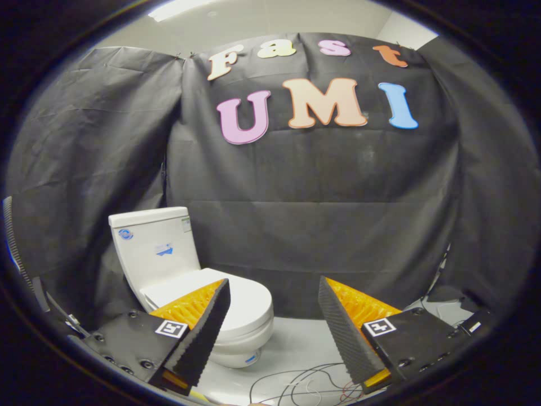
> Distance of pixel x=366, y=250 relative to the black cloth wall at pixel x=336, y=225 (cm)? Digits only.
19.0
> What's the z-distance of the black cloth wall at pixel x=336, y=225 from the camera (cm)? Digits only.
74.6
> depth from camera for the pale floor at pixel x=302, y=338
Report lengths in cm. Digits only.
55.2
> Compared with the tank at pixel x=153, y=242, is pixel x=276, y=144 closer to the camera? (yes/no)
no
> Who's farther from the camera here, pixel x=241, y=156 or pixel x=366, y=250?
pixel x=241, y=156
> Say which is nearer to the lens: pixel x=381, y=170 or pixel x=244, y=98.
pixel x=381, y=170
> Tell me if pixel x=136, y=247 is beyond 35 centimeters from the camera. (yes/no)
yes
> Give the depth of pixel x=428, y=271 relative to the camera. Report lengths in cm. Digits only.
60.5
